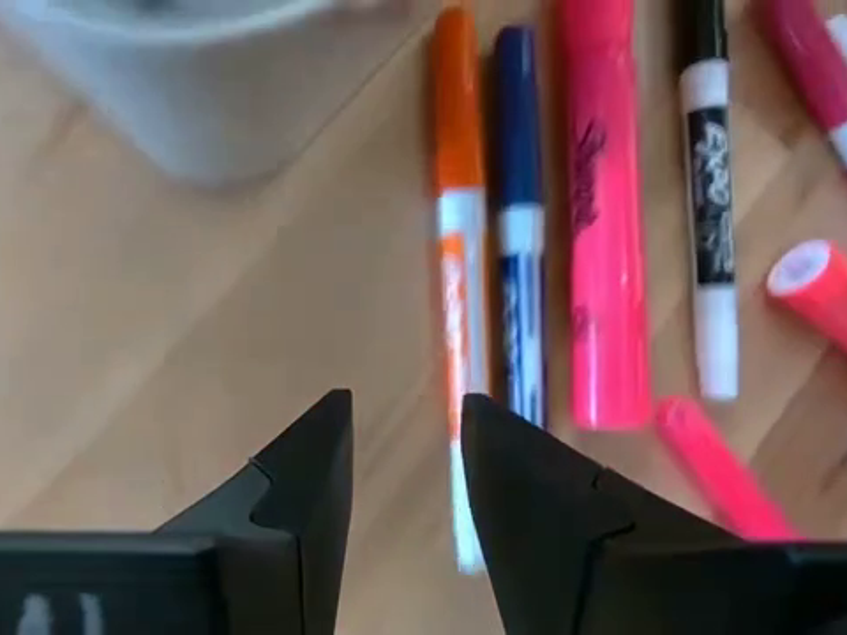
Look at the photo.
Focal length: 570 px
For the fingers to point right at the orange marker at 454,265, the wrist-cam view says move up.
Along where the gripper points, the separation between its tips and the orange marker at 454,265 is 35 mm.
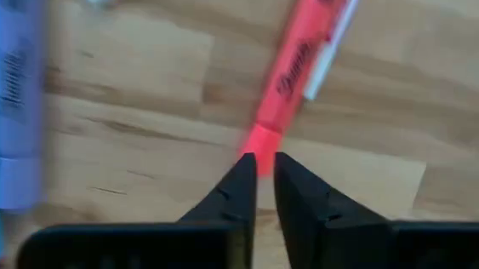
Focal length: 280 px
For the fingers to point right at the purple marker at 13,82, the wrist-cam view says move up.
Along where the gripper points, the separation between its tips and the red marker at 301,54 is 40 mm.
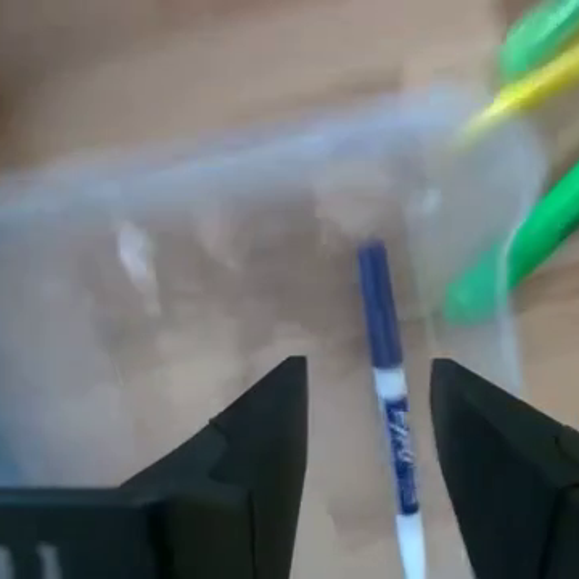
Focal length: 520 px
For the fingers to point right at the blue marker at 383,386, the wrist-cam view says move down.
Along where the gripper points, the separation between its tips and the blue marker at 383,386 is 89 mm.
